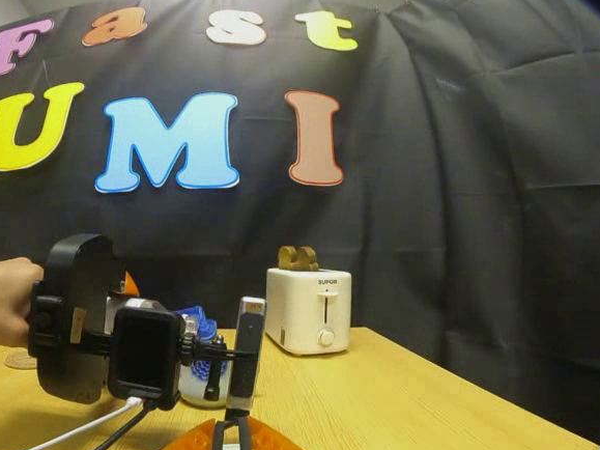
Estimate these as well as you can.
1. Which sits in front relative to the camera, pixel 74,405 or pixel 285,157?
pixel 74,405
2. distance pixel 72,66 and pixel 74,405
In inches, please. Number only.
40.5
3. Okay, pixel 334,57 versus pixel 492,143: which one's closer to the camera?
pixel 492,143
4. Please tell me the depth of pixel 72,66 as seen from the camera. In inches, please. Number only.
28.7
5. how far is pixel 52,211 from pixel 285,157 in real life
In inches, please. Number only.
24.0
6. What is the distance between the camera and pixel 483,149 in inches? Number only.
28.2
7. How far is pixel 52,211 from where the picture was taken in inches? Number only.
25.8
